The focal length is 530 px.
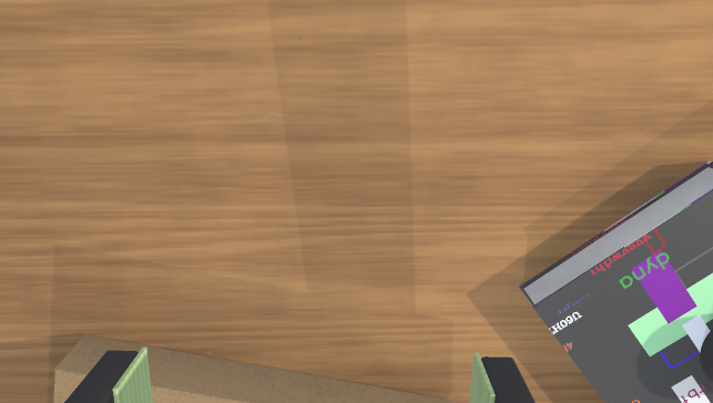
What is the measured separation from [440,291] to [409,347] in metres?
0.04

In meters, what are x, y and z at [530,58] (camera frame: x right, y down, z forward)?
(0.085, -0.070, 0.259)

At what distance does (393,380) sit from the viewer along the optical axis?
314mm

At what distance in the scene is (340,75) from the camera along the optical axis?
261mm

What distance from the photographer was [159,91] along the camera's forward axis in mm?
262

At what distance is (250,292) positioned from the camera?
0.970ft

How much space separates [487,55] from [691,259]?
146 mm

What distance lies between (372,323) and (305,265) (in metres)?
0.05

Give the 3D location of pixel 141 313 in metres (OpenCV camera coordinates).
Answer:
(-0.121, 0.064, 0.299)

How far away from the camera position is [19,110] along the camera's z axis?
0.26 meters

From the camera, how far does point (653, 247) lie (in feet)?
0.87

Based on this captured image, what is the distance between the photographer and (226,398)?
0.901 ft

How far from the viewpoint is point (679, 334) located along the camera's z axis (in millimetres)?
281
